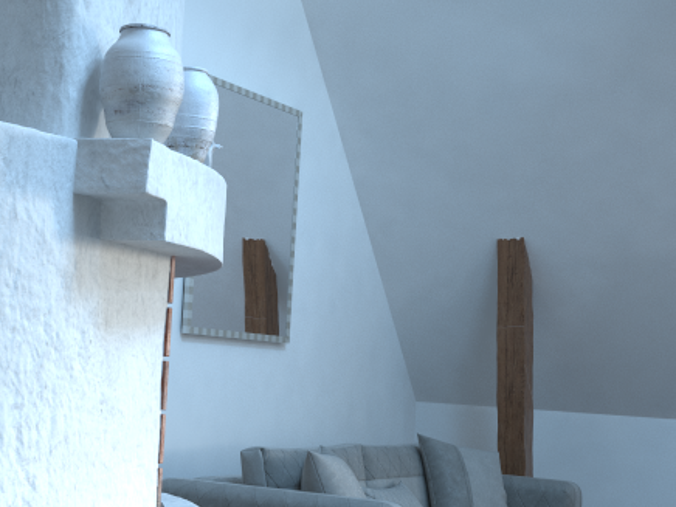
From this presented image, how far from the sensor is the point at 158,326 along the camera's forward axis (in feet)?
11.9

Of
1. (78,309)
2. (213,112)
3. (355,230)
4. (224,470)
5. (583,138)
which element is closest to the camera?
(78,309)

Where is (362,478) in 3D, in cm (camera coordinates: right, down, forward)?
(11, 103, 631)

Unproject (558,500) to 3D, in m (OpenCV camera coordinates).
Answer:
(1.10, 1.24, 7.01)

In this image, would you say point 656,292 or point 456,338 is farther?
point 456,338

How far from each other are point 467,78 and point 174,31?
340 centimetres

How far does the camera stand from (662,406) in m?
7.81

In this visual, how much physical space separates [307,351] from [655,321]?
184 centimetres

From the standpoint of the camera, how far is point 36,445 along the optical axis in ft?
9.99

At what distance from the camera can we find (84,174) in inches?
126

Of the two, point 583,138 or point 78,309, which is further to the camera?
point 583,138

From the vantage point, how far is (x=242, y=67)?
663 centimetres

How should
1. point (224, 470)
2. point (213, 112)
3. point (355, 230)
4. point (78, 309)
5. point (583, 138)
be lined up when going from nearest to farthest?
point (78, 309)
point (213, 112)
point (224, 470)
point (583, 138)
point (355, 230)

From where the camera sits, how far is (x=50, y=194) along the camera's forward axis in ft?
10.2

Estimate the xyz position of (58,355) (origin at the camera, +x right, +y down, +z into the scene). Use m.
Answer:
(-0.65, 0.24, 3.14)

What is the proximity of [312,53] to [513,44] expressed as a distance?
106cm

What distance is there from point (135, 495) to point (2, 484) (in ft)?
2.04

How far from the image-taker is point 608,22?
6600mm

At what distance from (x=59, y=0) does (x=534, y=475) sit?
18.2ft

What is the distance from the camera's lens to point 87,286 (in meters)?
3.25

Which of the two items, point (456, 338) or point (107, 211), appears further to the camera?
point (456, 338)

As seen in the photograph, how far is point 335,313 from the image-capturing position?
297 inches

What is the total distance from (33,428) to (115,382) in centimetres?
37
